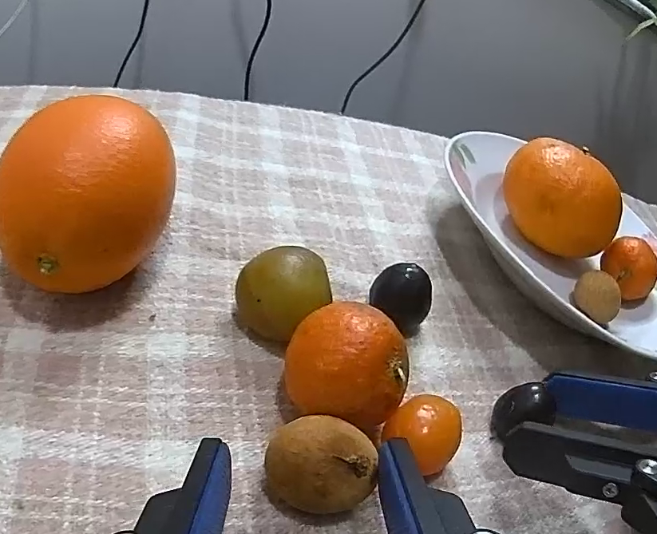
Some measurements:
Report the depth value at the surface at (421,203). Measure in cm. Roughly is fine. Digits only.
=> 27
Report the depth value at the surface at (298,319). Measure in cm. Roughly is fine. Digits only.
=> 16
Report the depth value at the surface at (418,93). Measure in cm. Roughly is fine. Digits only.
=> 53
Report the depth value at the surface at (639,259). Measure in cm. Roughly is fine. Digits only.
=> 25
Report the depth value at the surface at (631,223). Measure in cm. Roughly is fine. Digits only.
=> 30
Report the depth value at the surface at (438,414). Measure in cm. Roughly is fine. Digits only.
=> 14
